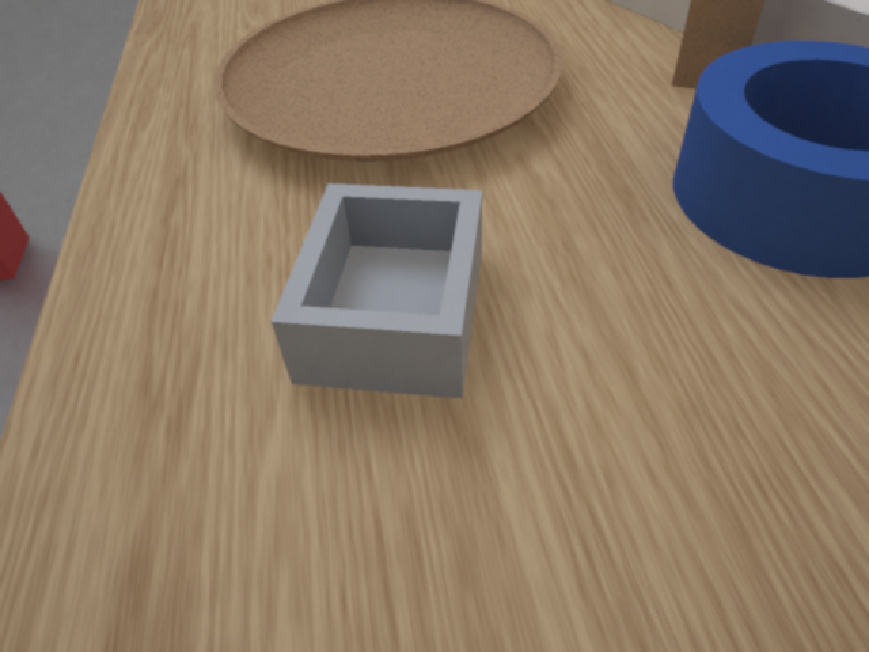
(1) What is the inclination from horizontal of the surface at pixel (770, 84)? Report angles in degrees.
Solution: 90
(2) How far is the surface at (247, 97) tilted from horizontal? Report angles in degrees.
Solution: 24
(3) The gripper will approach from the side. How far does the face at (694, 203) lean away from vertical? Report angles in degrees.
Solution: 0
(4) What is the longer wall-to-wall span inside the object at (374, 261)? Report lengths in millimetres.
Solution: 63
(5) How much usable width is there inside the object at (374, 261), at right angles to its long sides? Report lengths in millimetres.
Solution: 48
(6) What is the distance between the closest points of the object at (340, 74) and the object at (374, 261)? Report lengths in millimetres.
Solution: 46
